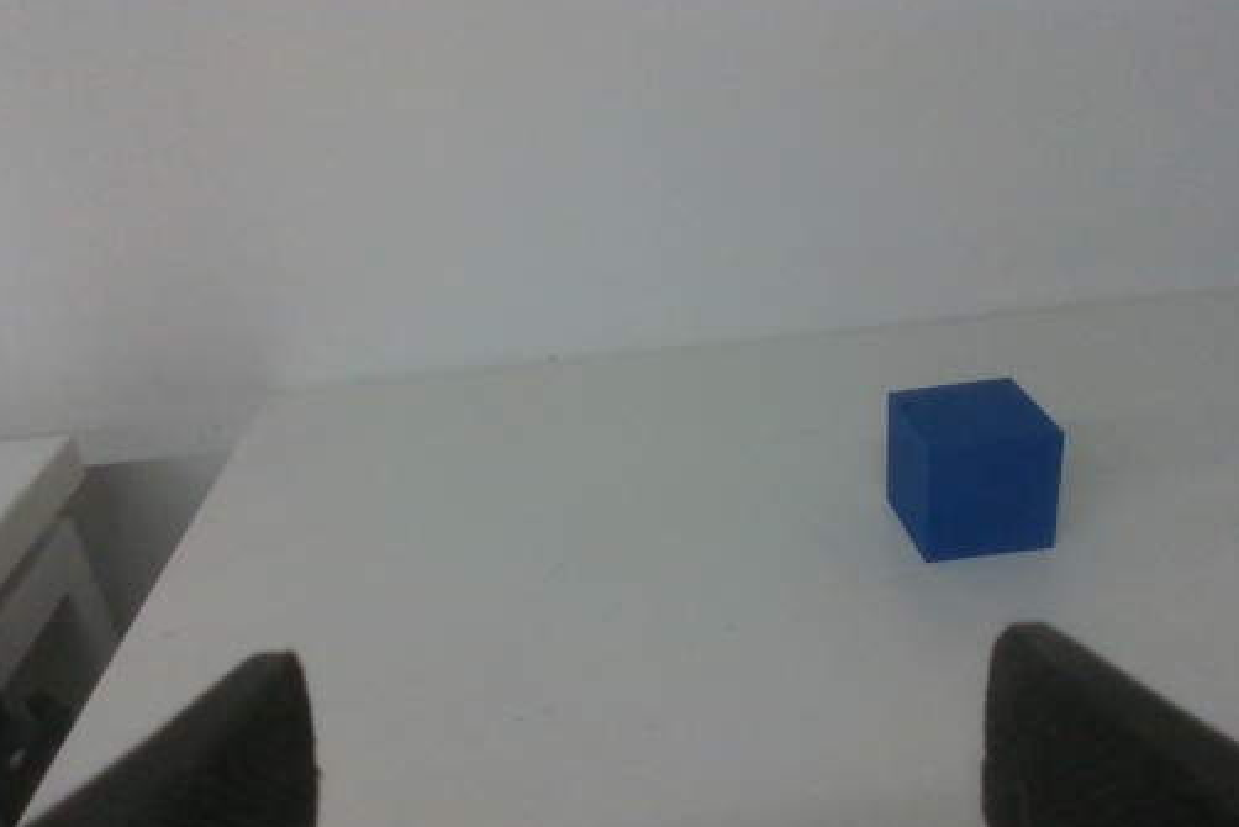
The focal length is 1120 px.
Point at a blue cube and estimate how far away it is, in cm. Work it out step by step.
Location: (976, 438)
Edge pixels: (887, 480), (1059, 458)
Span in the image = sqrt((1059 - 887)**2 + (480 - 458)**2) = 173 px
True span ~ 6.9 cm
Depth = focal length * true span / span in the image = 1120 * 6.9 / 173 = 44.7 cm
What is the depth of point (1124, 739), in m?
0.09
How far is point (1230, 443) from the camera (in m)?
0.49
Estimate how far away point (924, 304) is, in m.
0.64
